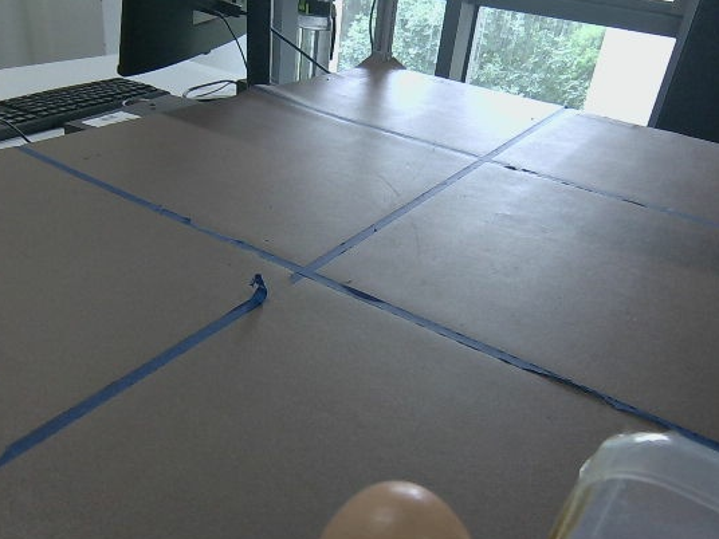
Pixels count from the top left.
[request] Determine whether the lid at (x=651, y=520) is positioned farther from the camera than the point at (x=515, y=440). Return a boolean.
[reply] False
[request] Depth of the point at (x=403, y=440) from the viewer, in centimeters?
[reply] Depth: 36.3 cm.
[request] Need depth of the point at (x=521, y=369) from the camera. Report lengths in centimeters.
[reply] Its depth is about 43.6 cm.
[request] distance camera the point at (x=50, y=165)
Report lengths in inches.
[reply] I'd say 26.1 in.
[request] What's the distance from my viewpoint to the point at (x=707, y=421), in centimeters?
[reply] 40.9 cm.
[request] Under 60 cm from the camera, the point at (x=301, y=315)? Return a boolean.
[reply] True
